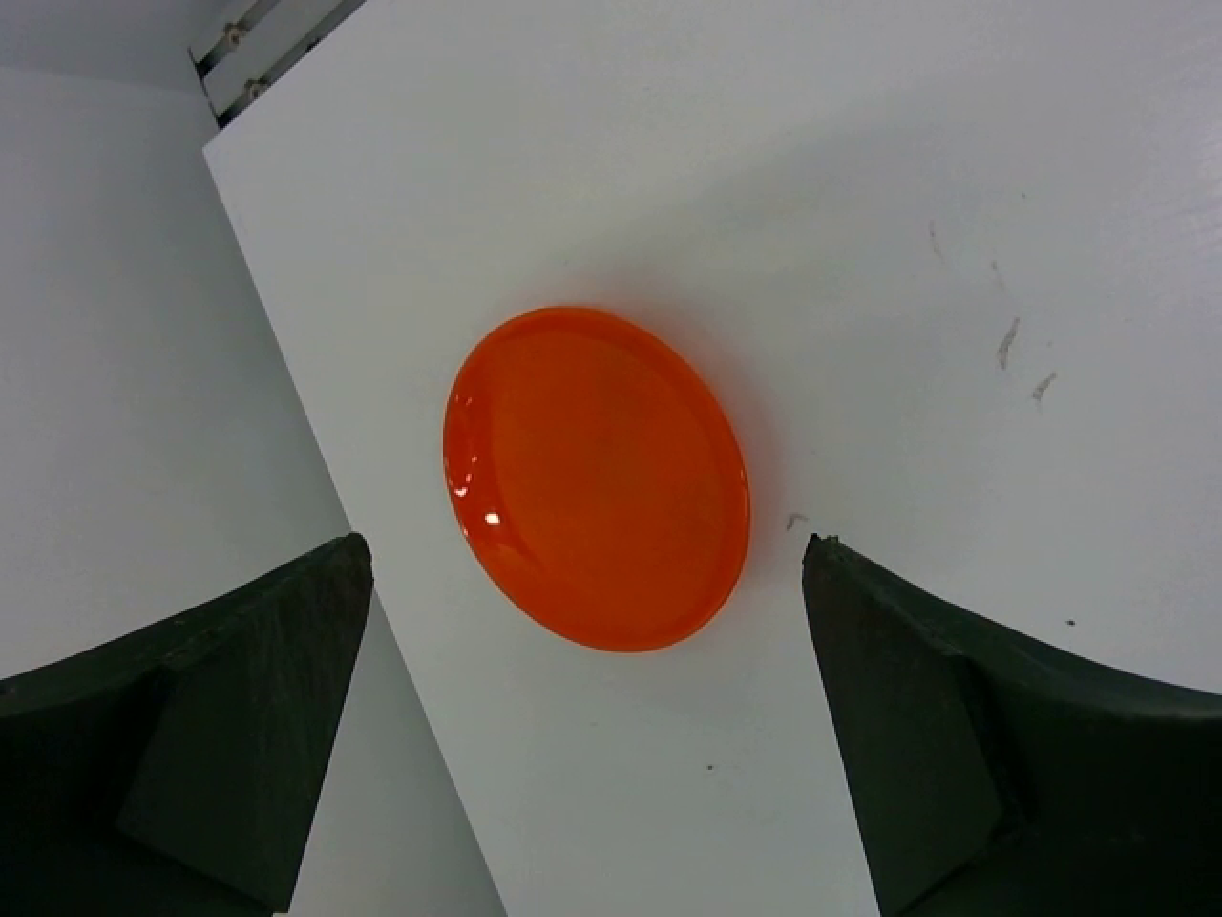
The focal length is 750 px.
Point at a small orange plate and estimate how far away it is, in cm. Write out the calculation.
Pixel: (596, 476)
Opposite edges: (516, 318), (677, 641)
Size in the image = √((677 − 516)² + (641 − 318)²) = 361 px
Physical size ≈ 14.9 cm
Distance from the camera = focal length × physical size / size in the image = 750 × 14.9 / 361 = 31.0 cm
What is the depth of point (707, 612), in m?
0.30
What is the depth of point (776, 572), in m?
0.30
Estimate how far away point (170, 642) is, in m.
0.09
